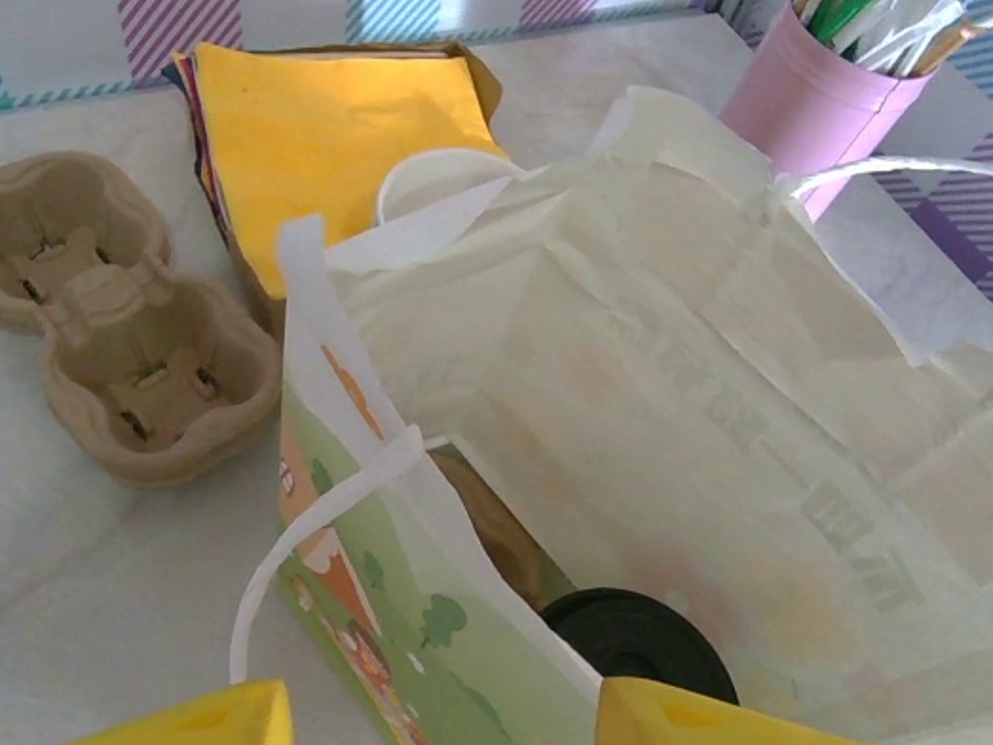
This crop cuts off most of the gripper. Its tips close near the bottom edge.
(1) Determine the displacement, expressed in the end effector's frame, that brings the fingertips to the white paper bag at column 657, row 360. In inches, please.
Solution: Using the gripper's own axes, the move from the fingertips to the white paper bag at column 657, row 360 is 3.1 inches to the right, 0.8 inches down and 7.3 inches forward.
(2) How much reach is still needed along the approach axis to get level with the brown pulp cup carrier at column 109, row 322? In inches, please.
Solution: Along the tool axis, the brown pulp cup carrier at column 109, row 322 sits beyond the tool tip by 11.8 inches.
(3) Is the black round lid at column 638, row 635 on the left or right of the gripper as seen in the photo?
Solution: Relative to my fingers, the black round lid at column 638, row 635 is on my right.
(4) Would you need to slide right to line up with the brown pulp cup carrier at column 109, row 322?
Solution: no
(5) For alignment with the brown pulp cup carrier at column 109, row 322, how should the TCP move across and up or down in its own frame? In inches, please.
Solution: To line the gripper up with the brown pulp cup carrier at column 109, row 322 in its own frame, it should move 6.6 inches to the left and 1.6 inches down.
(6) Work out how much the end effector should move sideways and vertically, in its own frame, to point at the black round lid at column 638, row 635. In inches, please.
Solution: In the tool frame, pointing the fingers straight at the black round lid at column 638, row 635 calls for a shift of 2.9 inches to the right and 4.5 inches down.
